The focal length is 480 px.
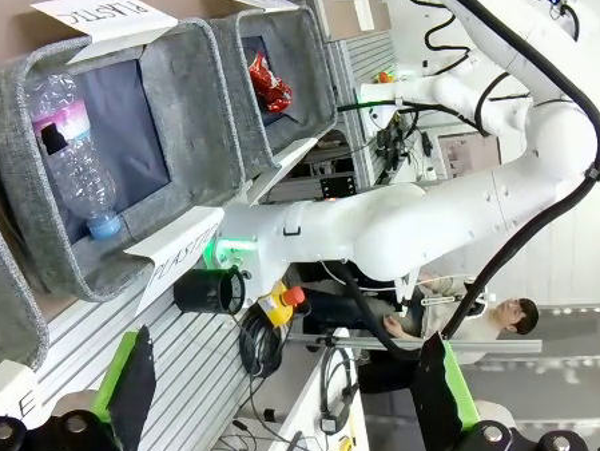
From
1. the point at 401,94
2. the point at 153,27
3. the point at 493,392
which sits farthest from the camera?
the point at 493,392

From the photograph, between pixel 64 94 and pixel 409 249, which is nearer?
pixel 64 94

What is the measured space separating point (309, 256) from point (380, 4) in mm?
1985

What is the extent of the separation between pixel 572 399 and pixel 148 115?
126.59 inches

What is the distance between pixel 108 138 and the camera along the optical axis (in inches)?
20.23

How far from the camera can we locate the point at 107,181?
0.51m

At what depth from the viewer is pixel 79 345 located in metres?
0.60

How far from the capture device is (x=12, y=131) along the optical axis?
326 millimetres

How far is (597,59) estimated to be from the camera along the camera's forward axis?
2741 mm

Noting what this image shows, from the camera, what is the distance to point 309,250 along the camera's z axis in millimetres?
878

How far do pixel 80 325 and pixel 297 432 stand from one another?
0.60m

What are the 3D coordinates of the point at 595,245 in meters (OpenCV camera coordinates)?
(2.260, 0.146, 3.231)

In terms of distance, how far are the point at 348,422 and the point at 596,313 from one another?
3.02 m

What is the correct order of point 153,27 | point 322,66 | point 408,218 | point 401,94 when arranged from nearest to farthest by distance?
point 153,27, point 408,218, point 322,66, point 401,94

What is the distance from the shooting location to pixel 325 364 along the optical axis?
115.8 cm

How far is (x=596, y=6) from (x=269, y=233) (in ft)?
10.10

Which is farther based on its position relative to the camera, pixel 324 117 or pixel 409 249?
pixel 324 117

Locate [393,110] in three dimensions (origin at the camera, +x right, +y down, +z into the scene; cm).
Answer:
(38.9, -46.9, 193.4)

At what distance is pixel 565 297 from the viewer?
11.373 feet

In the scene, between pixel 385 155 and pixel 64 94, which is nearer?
pixel 64 94

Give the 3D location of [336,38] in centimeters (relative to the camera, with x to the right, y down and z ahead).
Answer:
(14.5, -69.8, 172.6)

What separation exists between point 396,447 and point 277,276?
2.35 m

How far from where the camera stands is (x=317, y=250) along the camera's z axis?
0.87 meters
